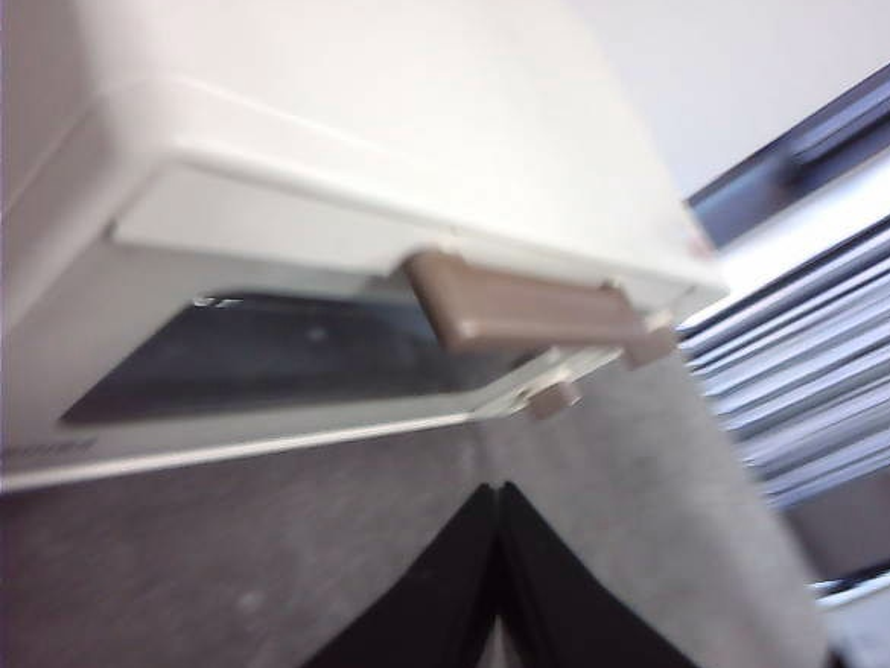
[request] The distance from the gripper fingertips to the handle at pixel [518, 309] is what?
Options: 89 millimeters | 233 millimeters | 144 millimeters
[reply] 89 millimeters
